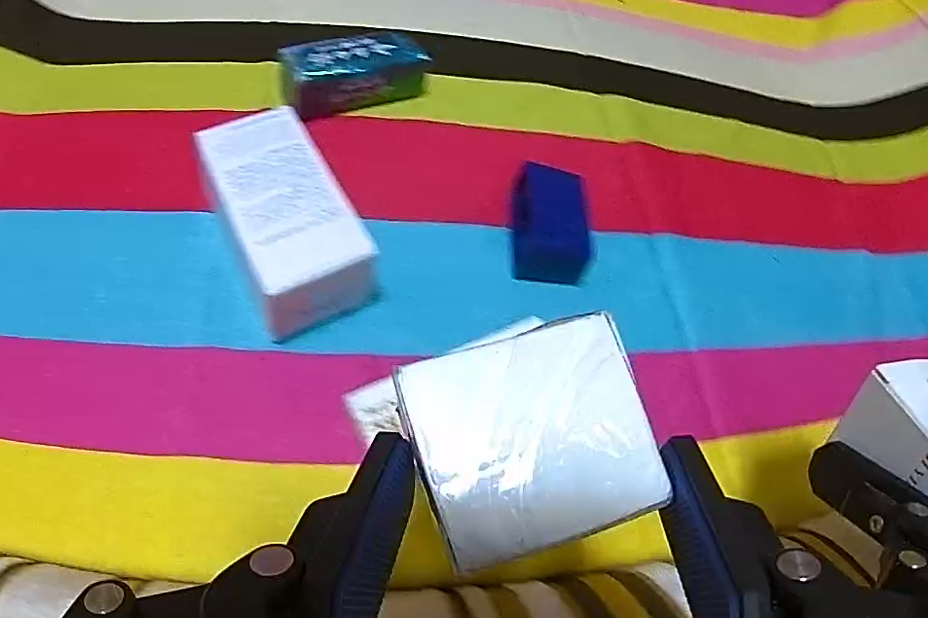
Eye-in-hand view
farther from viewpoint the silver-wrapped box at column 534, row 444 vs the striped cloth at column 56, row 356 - the striped cloth
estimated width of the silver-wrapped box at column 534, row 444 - 4.1 cm
